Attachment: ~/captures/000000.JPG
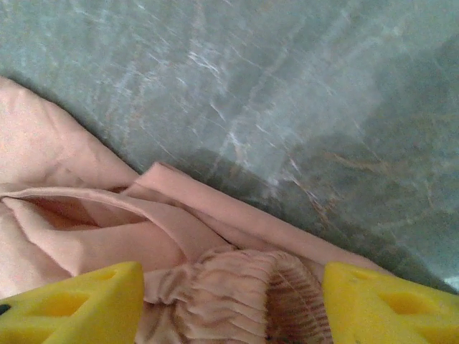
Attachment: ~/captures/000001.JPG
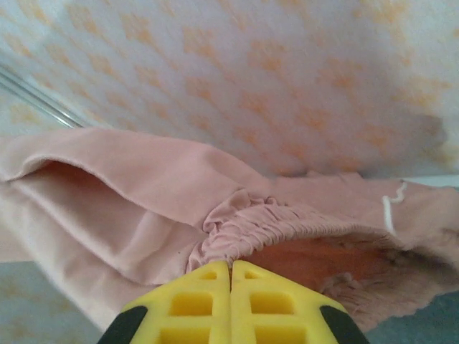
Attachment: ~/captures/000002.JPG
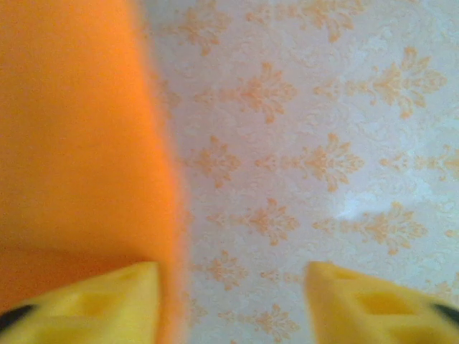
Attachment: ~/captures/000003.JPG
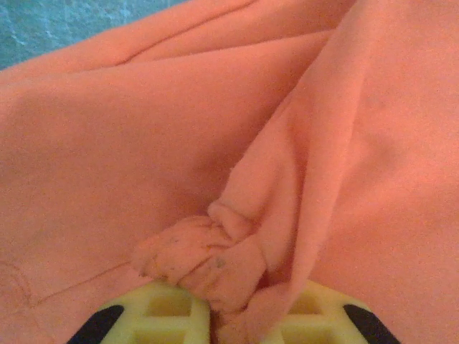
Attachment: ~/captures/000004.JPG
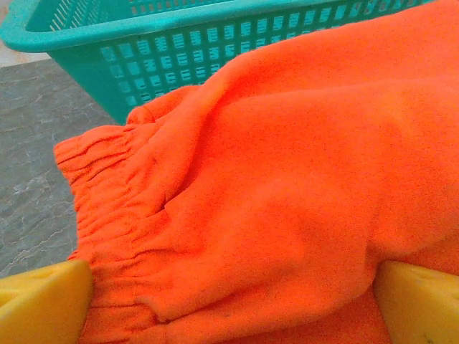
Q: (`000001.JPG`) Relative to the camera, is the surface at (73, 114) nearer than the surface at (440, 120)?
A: No.
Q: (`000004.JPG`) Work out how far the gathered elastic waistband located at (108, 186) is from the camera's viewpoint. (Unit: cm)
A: 9.6 cm.
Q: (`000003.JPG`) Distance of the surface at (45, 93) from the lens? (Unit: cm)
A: 7.3 cm.
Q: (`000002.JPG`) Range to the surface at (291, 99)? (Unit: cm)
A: 26.8 cm.
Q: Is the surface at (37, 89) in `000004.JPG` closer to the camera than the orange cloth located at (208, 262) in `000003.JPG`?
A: No.
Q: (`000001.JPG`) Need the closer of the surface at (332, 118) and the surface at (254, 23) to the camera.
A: The surface at (254, 23).
